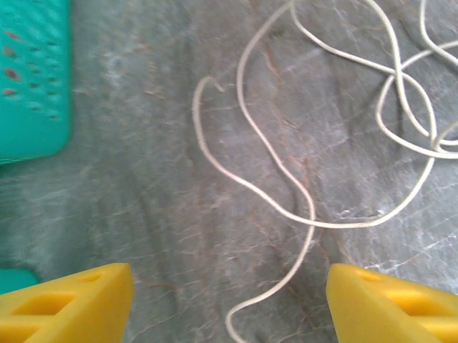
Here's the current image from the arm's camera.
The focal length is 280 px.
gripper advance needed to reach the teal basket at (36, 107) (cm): 7.7
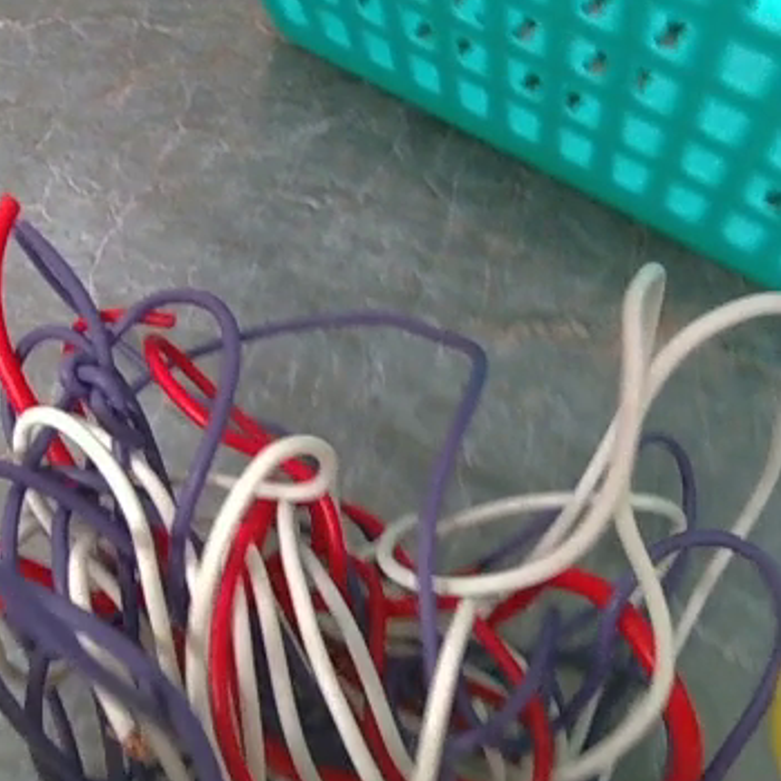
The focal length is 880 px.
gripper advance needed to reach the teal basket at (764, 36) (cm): 3.9
